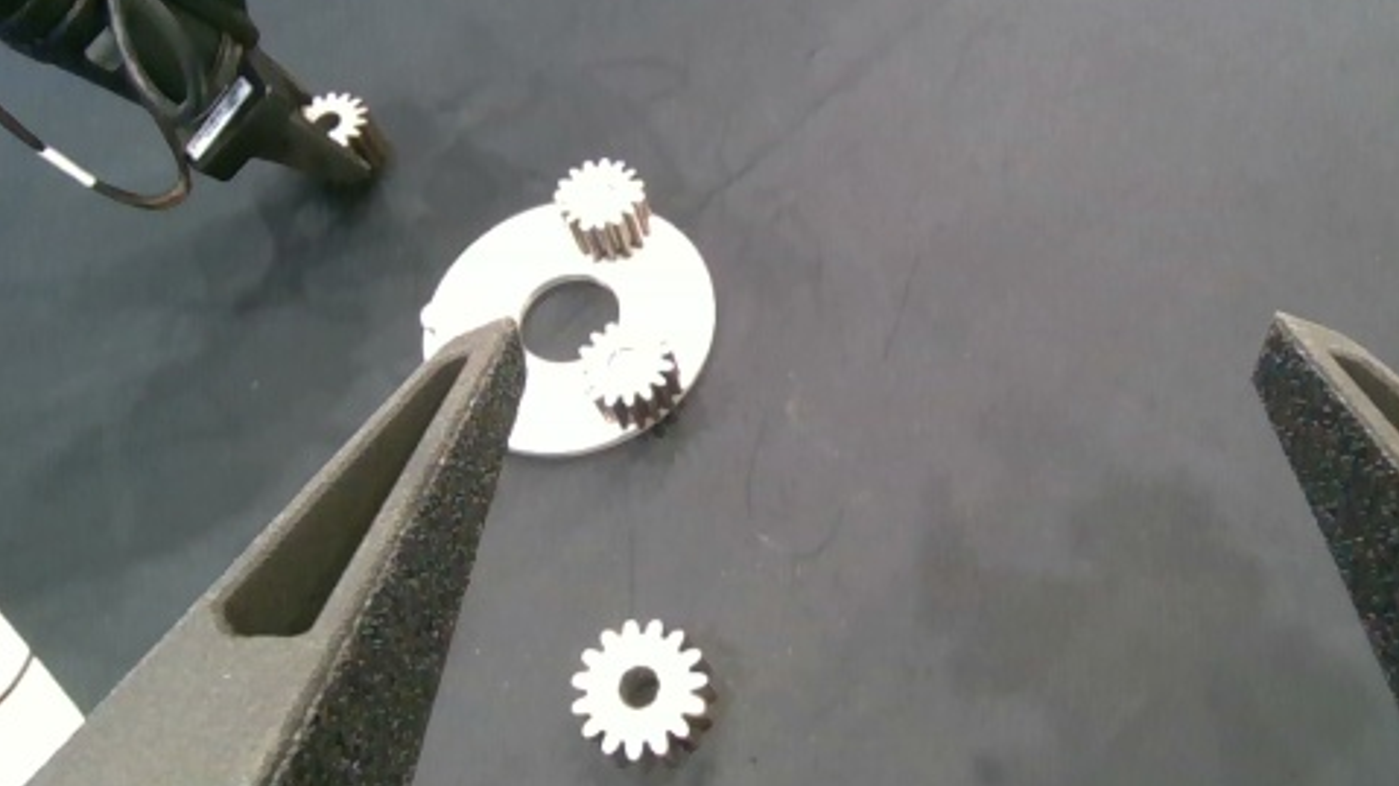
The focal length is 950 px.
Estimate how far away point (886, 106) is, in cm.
51.2
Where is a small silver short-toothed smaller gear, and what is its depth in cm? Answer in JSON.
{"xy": [600, 200], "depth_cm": 45.1}
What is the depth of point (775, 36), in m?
0.541
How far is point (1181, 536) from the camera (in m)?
0.396
